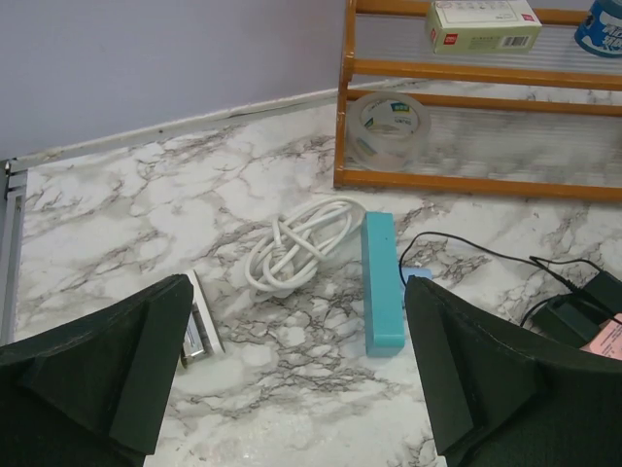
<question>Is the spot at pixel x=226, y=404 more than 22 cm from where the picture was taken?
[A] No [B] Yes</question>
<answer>B</answer>
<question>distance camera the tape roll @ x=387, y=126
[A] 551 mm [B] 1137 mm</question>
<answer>A</answer>
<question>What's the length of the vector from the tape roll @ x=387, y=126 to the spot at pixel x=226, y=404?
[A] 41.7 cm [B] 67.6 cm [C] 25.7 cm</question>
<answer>A</answer>
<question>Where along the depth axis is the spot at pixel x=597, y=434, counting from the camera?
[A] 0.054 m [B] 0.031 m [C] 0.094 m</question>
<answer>A</answer>
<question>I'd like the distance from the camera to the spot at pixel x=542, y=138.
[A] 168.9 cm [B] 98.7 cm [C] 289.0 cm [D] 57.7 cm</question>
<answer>D</answer>
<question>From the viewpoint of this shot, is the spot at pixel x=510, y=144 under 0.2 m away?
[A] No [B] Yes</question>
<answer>A</answer>
